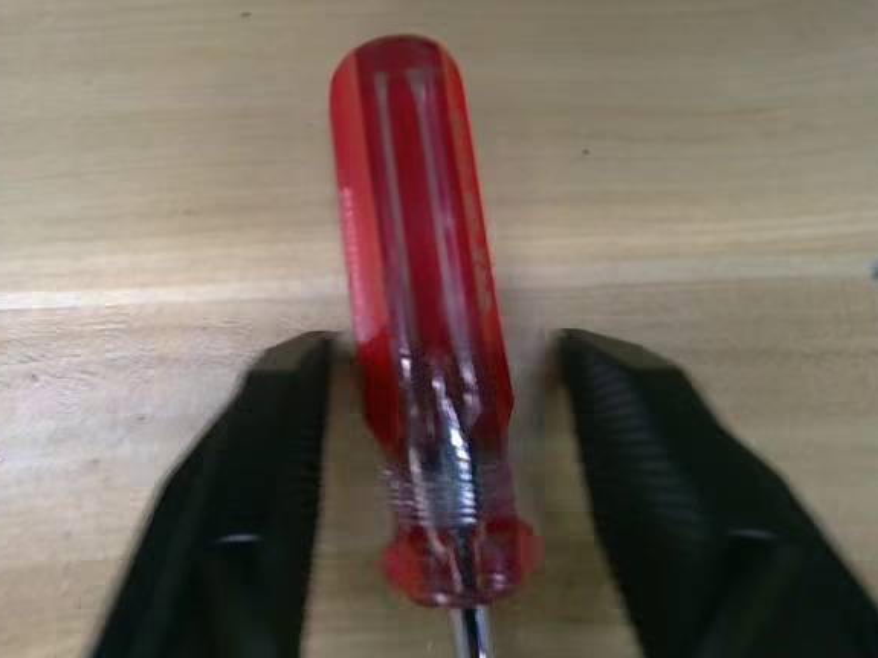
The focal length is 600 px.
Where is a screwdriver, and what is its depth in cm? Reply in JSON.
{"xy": [461, 551], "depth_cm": 8.6}
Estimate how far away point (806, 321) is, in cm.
10.7
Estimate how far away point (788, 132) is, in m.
0.112
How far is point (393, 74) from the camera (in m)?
0.099
